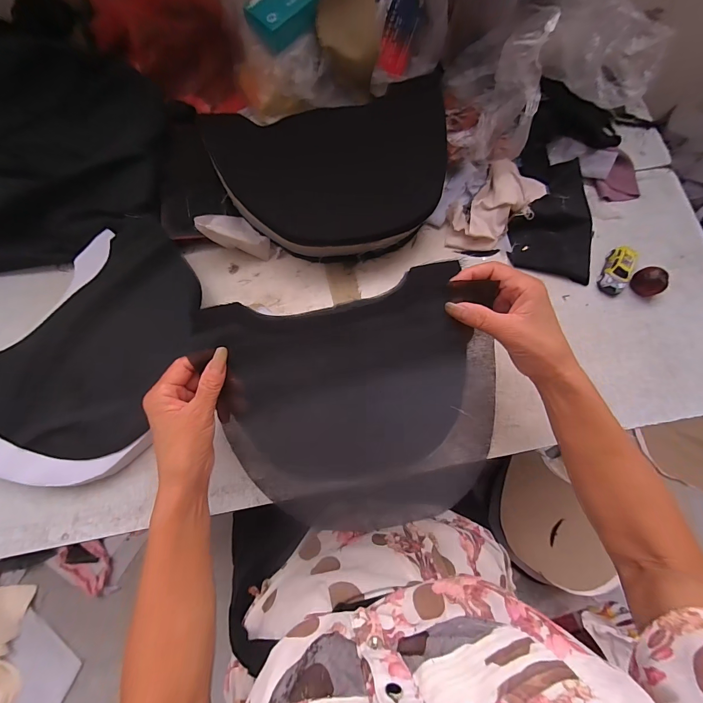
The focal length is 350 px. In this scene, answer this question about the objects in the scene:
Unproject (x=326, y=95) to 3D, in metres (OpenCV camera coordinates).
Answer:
(-0.035, -0.355, 0.487)

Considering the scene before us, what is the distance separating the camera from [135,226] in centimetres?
42.1

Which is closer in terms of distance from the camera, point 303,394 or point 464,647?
point 464,647

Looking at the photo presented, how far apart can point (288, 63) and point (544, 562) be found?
0.908m

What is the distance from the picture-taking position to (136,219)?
0.420 meters

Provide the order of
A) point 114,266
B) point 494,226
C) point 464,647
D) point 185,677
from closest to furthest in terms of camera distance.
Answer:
point 464,647 → point 185,677 → point 114,266 → point 494,226

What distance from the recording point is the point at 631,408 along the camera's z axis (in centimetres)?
41.3

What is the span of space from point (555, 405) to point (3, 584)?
106.0cm

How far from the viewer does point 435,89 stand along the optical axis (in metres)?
0.444

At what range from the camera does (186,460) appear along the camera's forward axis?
0.940 ft

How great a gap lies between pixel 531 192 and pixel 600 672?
1.574ft

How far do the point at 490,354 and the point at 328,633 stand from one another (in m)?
0.266

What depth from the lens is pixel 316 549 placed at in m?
0.447

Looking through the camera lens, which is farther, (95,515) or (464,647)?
(95,515)

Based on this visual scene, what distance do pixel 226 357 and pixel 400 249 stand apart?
0.261 m

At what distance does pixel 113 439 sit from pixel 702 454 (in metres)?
1.179

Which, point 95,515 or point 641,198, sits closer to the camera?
point 95,515

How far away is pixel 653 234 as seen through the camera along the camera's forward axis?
47.1 cm

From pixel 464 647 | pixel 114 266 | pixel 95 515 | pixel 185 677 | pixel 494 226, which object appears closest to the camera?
pixel 464 647

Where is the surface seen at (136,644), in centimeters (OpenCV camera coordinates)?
(-16.8, 22.8, 27.4)

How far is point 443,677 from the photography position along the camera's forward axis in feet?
0.712

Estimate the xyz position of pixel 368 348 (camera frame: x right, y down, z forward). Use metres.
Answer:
(0.016, -0.003, 0.328)

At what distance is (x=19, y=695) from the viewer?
66.3cm
